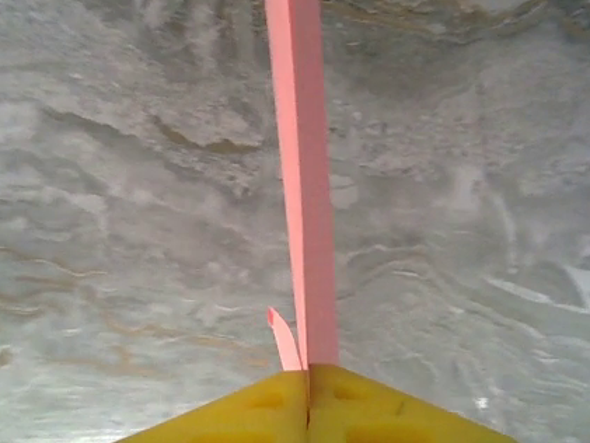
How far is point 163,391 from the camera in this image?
21.1 centimetres

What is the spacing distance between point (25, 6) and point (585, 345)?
0.243 meters

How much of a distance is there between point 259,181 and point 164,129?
0.040 m

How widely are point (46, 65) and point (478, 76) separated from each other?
15.8cm

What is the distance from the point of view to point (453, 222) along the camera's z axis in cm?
20.2

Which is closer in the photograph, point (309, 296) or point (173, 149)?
point (309, 296)

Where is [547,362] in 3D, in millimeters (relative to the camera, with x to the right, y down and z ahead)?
(95, 53, 207)

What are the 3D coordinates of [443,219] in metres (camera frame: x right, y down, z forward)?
(0.055, -0.001, 0.202)

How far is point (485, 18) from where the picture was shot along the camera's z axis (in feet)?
0.635

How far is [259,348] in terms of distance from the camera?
20.9cm

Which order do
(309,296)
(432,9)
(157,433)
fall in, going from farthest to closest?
(432,9) > (309,296) > (157,433)

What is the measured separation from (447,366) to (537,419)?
0.132 ft

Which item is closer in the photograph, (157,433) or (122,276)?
(157,433)

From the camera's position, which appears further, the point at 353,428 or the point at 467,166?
the point at 467,166

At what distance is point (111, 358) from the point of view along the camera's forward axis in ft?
0.689

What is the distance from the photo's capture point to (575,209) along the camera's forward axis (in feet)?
0.658

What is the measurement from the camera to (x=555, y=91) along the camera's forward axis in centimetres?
19.6

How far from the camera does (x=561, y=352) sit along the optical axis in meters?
0.207

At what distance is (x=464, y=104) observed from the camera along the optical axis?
0.197 meters

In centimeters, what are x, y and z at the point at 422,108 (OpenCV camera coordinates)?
(4.7, -4.1, 19.8)

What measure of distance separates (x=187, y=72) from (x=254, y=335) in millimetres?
101

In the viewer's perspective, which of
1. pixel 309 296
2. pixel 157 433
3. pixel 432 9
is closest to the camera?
pixel 157 433

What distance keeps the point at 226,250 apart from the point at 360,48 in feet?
0.292
